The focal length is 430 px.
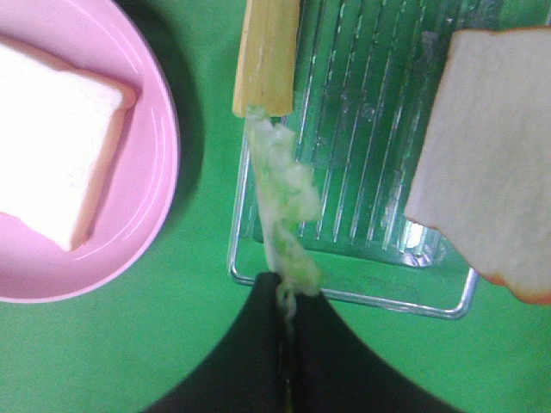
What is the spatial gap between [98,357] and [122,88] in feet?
0.640

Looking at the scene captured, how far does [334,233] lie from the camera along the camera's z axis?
278mm

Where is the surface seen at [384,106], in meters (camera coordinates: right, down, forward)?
(0.065, -0.050, 0.255)

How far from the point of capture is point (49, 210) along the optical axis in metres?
0.261

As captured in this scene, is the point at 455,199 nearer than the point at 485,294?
Yes

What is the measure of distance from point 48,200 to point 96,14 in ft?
0.366

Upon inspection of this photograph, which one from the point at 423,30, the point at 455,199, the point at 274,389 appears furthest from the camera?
the point at 423,30

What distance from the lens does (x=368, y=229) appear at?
0.275 meters

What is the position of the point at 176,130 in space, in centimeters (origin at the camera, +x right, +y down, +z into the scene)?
(-5.4, -3.3, 23.6)

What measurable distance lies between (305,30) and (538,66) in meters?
0.124

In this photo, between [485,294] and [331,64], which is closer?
[331,64]

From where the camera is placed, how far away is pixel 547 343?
0.946ft

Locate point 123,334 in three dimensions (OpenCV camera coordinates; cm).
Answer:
(-10.7, 10.2, 30.7)

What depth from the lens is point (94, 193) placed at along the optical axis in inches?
10.42

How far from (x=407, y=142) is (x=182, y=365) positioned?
0.718 feet

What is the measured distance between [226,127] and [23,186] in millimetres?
124

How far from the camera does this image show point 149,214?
0.865 ft

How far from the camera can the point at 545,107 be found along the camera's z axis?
6.30 inches

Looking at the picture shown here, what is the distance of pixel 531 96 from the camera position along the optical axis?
16.9 cm

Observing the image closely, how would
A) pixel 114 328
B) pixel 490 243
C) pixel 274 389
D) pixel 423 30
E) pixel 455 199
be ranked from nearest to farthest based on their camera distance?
pixel 274 389 → pixel 490 243 → pixel 455 199 → pixel 423 30 → pixel 114 328

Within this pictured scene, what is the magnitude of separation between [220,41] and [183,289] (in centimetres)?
16.4

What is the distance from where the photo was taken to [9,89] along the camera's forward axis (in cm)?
24.2
